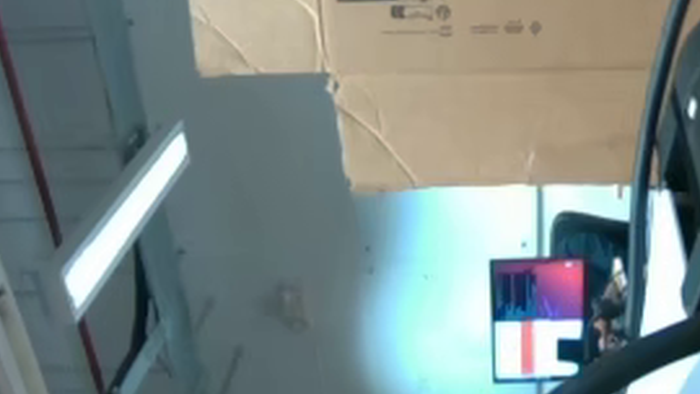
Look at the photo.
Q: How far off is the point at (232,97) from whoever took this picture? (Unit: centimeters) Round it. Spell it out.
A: three hundred sixty-eight centimetres
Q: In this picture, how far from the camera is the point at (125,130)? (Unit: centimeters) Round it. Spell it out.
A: three hundred sixty-seven centimetres
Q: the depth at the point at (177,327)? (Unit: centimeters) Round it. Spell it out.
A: four hundred six centimetres
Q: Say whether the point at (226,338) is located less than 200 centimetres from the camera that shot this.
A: no
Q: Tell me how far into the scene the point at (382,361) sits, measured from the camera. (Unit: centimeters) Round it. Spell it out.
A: four hundred five centimetres
